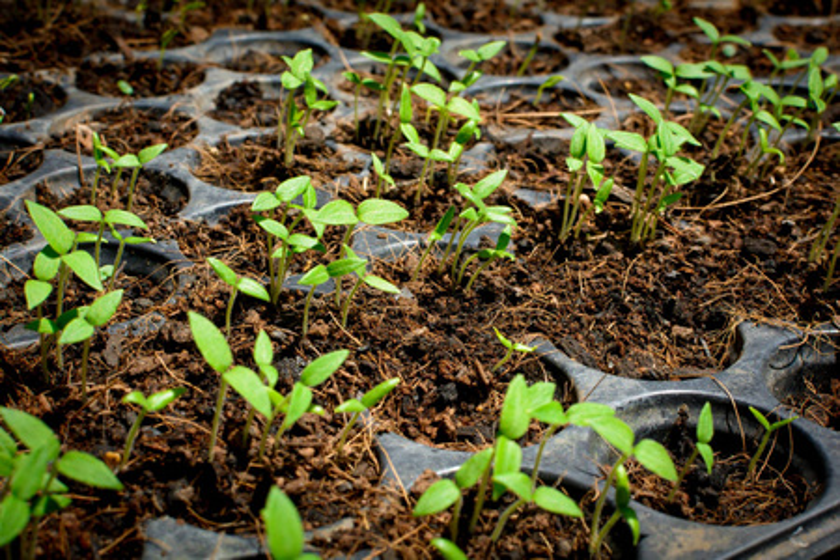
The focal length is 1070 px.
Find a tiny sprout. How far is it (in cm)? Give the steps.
Position in the image: (699, 447)
Edges: (672, 501), (710, 406)
Apparent size = √((710 − 672)² + (501 − 406)²) = 102 px
True size ≈ 2.5 cm
Distance from the camera = focal length × true size / apparent size = 1070 × 2.5 / 102 = 26.2 cm
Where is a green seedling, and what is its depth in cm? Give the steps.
Position in the image: (55, 269)
Edges: (47, 376), (58, 215)
Apparent size = √((58 − 47)² + (376 − 215)²) = 161 px
True size ≈ 3.9 cm
Distance from the camera = focal length × true size / apparent size = 1070 × 3.9 / 161 = 25.9 cm
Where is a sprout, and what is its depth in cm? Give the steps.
Position in the image: (146, 409)
Edges: (120, 469), (167, 389)
Apparent size = √((167 − 120)² + (469 − 389)²) = 93 px
True size ≈ 2.2 cm
Distance from the camera = focal length × true size / apparent size = 1070 × 2.2 / 93 = 25.3 cm
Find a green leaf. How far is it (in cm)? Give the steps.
Position in the image: (88, 471)
Edges: (58, 460), (122, 486)
Apparent size = √((122 − 58)² + (486 − 460)²) = 69 px
True size ≈ 1.5 cm
Distance from the camera = focal length × true size / apparent size = 1070 × 1.5 / 69 = 23.3 cm
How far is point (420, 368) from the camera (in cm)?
30.5
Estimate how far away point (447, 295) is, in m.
0.335
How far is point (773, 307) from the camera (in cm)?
34.4
